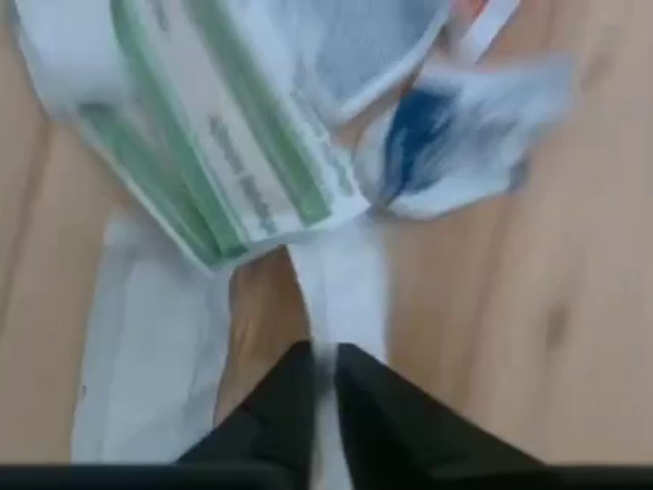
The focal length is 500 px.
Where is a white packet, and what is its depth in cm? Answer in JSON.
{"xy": [441, 153], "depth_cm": 13.0}
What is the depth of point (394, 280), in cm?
13.1
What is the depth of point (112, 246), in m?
0.118
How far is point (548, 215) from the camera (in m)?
0.138
